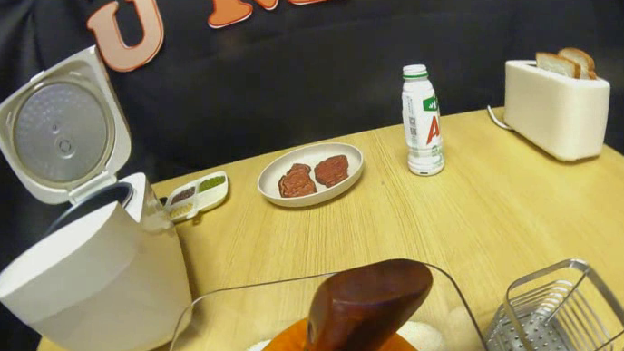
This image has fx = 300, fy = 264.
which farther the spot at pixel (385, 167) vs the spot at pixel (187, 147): The spot at pixel (187, 147).
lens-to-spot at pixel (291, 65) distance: 706 millimeters.
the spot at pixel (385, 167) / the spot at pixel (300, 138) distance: 366 millimeters.
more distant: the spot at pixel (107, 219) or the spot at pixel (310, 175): The spot at pixel (310, 175).
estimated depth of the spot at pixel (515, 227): 285 millimeters.
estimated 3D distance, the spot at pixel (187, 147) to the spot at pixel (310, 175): 518 millimeters.
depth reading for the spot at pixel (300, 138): 831 millimeters.
